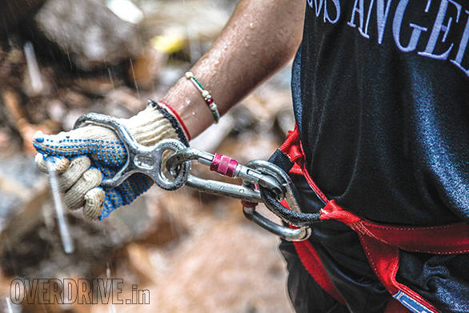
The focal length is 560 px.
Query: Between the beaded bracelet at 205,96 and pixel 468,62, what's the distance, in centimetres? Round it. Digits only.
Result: 25
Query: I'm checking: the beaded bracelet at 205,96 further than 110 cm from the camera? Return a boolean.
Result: False
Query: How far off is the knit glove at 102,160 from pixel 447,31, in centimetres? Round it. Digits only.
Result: 31
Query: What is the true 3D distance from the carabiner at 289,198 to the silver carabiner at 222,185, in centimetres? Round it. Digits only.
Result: 6
